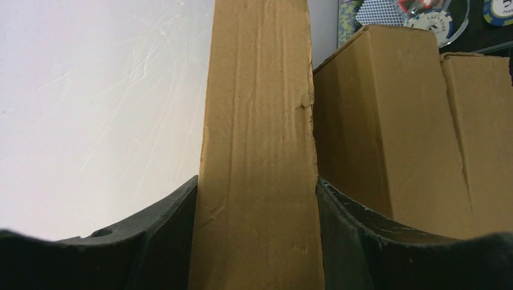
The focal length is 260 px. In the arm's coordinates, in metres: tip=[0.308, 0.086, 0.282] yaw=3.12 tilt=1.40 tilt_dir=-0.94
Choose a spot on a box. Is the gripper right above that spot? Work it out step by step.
Box: at (389, 155)
Spot straight below the gripper: (370, 174)
Offset right in the image ~ 0.012 m
Offset up in the image ~ 0.012 m
Image right, in the arm's axes = (cos(yaw), sin(yaw)) = (cos(3.12), sin(3.12)) = (-1.000, 0.022)
Image up, in the arm's axes = (-sin(yaw), cos(yaw)) = (-0.022, -1.000)
Move = offset right * image right + offset up * image up = 0.012 * (-1.000, 0.022) + 0.012 * (-0.022, -1.000) = (-0.012, -0.012) m
New position = tip + move = (0.308, 0.086) + (-0.012, -0.012) = (0.296, 0.074) m
Distance to move = sqrt((-0.012)**2 + (-0.012)**2) = 0.017 m
Lined up (within 0.02 m)? 0.017 < 0.02, so yes
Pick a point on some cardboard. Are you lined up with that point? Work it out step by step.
Cardboard: at (257, 235)
Spot straight below the gripper: (370, 174)
Offset right in the image ~ 0.033 m (as if seen from straight overhead; perspective puts the point's pixel left of the landing spot)
Offset up in the image ~ -0.021 m
Image right, in the arm's axes = (cos(yaw), sin(yaw)) = (cos(3.12), sin(3.12)) = (-1.000, 0.022)
Image up, in the arm's axes = (-sin(yaw), cos(yaw)) = (-0.022, -1.000)
Move = offset right * image right + offset up * image up = 0.033 * (-1.000, 0.022) + (-0.021) * (-0.022, -1.000) = (-0.033, 0.022) m
New position = tip + move = (0.308, 0.086) + (-0.033, 0.022) = (0.275, 0.108) m
Distance to move = sqrt((-0.033)**2 + 0.022**2) = 0.040 m
Lined up (within 0.02 m)? 0.040 >= 0.02, so no
